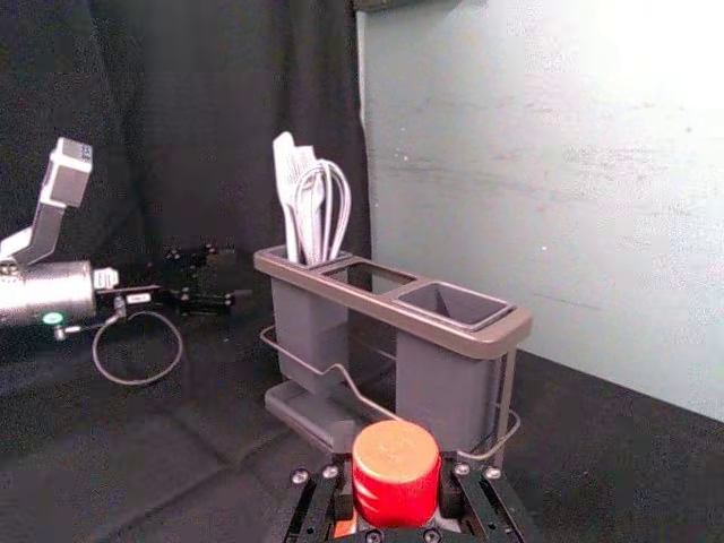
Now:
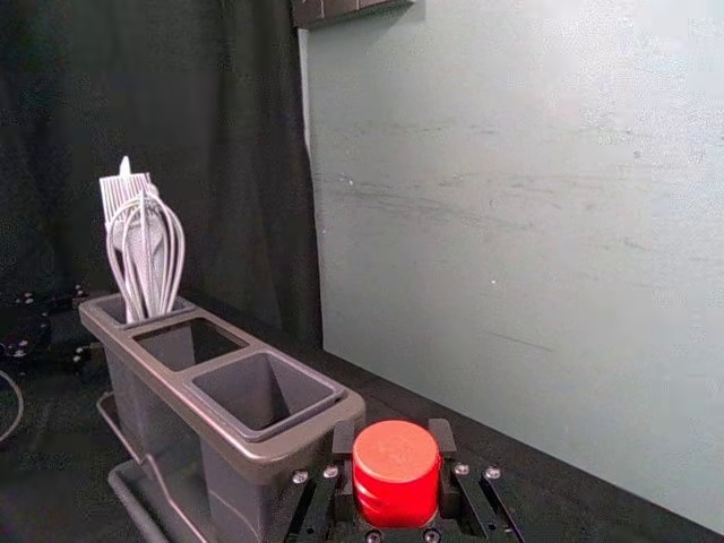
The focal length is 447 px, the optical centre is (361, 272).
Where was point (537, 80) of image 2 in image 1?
[595, 62]
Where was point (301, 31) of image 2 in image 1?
[360, 14]
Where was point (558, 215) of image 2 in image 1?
[610, 186]
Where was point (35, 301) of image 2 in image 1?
[182, 256]
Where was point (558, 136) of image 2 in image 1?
[613, 113]
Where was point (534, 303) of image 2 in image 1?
[584, 266]
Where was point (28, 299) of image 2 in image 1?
[176, 255]
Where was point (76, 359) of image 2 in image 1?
[227, 303]
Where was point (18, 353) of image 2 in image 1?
[185, 297]
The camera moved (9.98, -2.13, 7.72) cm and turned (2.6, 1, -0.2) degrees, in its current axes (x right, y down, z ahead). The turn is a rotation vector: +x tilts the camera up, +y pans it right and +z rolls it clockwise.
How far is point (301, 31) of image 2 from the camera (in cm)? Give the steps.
Same point in image 1: (360, 14)
Lens distortion: small
With the camera's turn undone = (360, 14) rotated by (-2.6, -1, 0.2) degrees = (353, 40)
Disparity in x = 353 - 301 = 52 px
Pixels from centre = 353 - 361 = -8 px
Depth = (focal length · move right - pixels from centre · move ahead) / disparity = (447 · 9.98 - (-8) · 7.72) / 52 = (4461.06 - (-61.76)) / 52 = 4522.82 / 52 = 87.0 cm
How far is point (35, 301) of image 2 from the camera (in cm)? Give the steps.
Same point in image 1: (182, 256)
Lens distortion: small
With the camera's turn undone = (182, 256) rotated by (-2.6, -1, 0.2) degrees = (173, 276)
Disparity in x = 173 - 35 = 138 px
Pixels from centre = 173 - 361 = -188 px
Depth = (focal length · move right - pixels from centre · move ahead) / disparity = (447 · 9.98 - (-188) · 7.72) / 138 = (4461.06 - (-1451.36)) / 138 = 5912.42 / 138 = 42.8 cm
